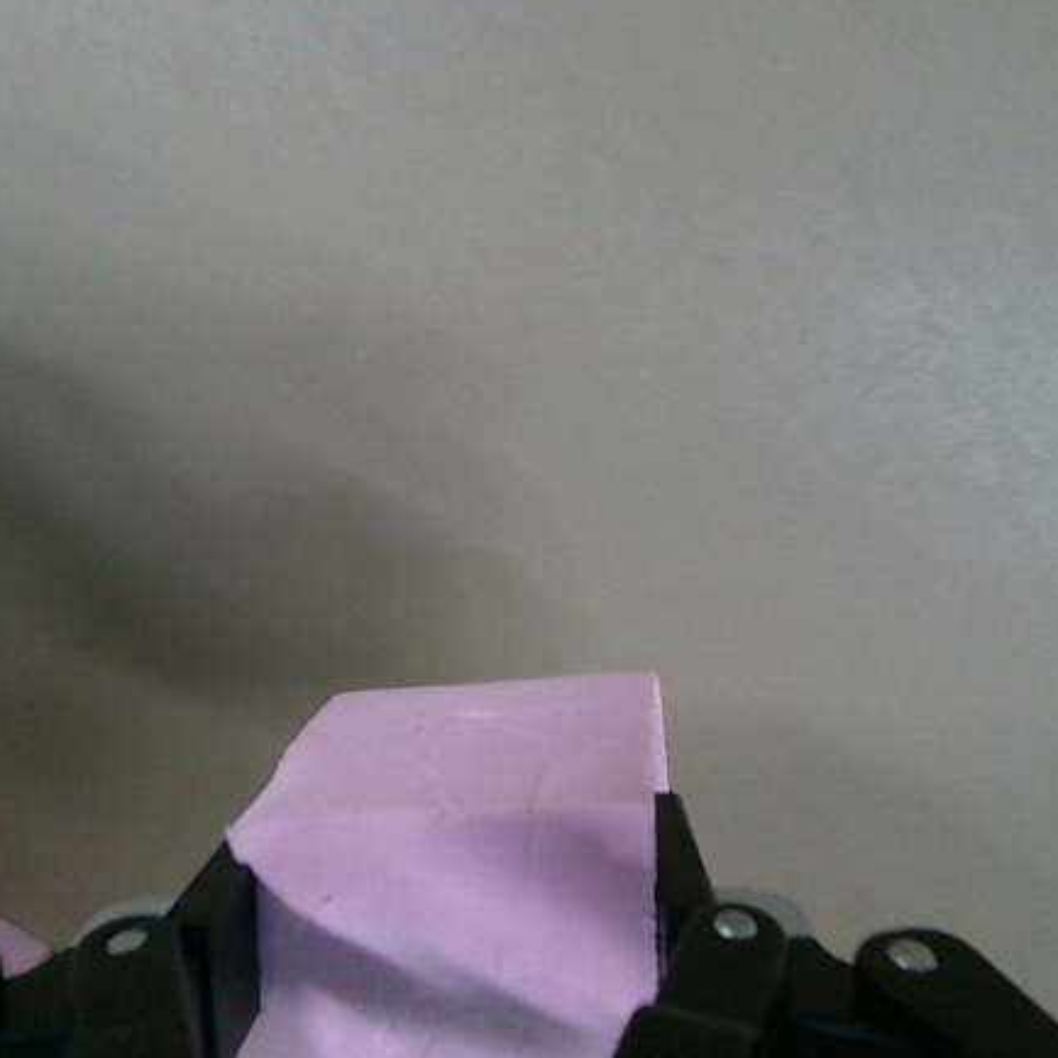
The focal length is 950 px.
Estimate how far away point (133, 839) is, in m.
0.320
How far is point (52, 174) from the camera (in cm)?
28.8
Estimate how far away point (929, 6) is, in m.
0.260
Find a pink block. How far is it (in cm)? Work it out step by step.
Pixel: (443, 841)
Endpoints: (255, 871), (653, 871)
Apparent size = 653 − 255 = 398 px
Physical size ≈ 5.4 cm
Depth = focal length × physical size / apparent size = 950 × 5.4 / 398 = 12.9 cm
